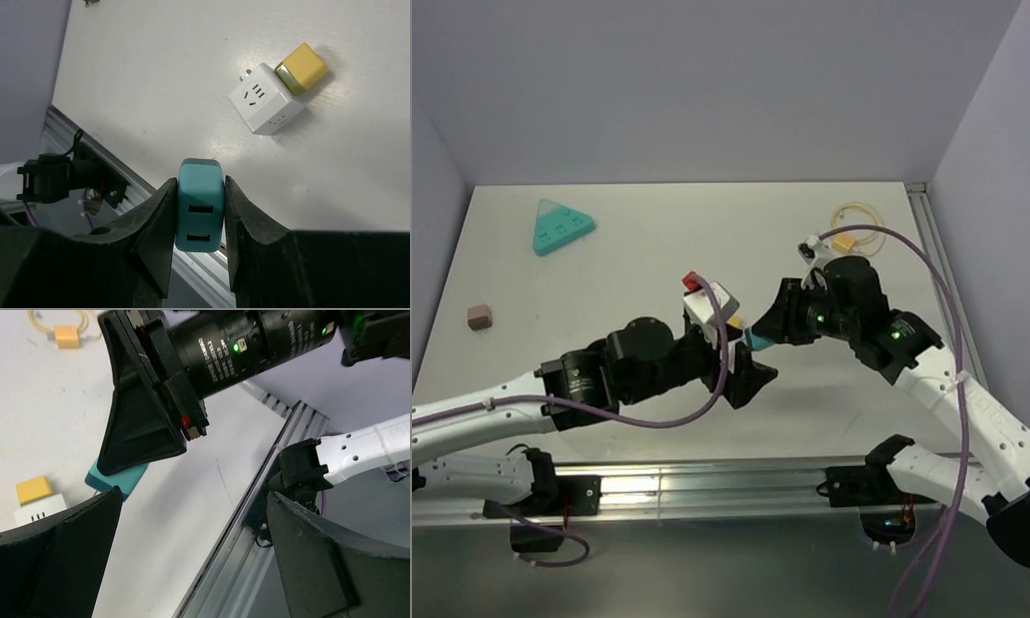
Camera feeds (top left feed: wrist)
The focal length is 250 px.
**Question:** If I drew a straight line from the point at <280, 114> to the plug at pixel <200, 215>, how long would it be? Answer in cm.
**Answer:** 18.9 cm

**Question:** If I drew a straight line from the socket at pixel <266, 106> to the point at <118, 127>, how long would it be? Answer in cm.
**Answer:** 35.8 cm

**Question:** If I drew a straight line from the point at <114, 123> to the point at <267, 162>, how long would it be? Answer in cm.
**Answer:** 35.4 cm

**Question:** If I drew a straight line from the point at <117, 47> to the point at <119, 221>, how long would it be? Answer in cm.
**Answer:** 53.1 cm

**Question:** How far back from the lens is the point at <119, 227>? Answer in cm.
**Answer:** 7.8 cm

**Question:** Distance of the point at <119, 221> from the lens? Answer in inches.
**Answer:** 3.3 in

